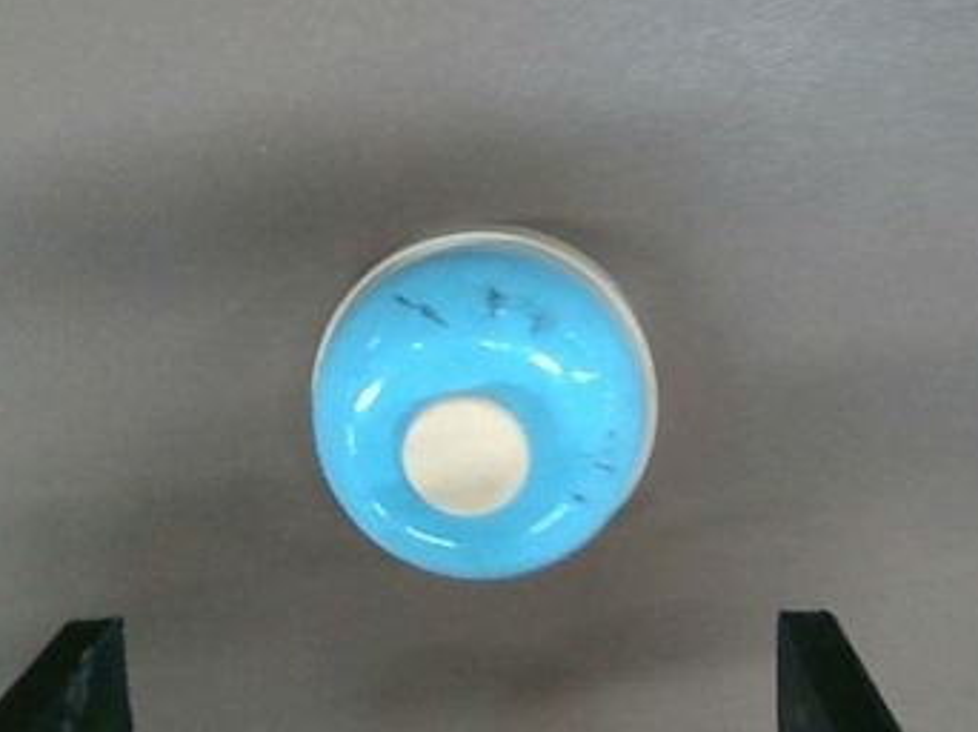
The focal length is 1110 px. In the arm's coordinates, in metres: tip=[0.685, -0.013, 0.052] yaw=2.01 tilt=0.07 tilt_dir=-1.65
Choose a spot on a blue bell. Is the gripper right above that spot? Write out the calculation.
Blue bell: pixel (481, 438)
Spot straight below the gripper: (466, 577)
Offset right in the picture ≈ 0.005 m
Offset up in the picture ≈ 0.027 m
Picture right, in the arm's axes = (cos(yaw), sin(yaw)) = (cos(2.01), sin(2.01)) = (-0.425, 0.905)
Picture up, in the arm's axes = (-sin(yaw), cos(yaw)) = (-0.905, -0.425)
Move = offset right × picture right + offset up × picture up = 0.005 × (-0.425, 0.905) + 0.027 × (-0.905, -0.425) = (-0.027, -0.007) m
Goal = tip + move = (0.685, -0.013) + (-0.027, -0.007) = (0.658, -0.020) m
Length of the move = √((-0.027)² + (-0.007)²) = 0.028 m
Lined up (within 0.02 m)? 0.028 ≥ 0.02, so no
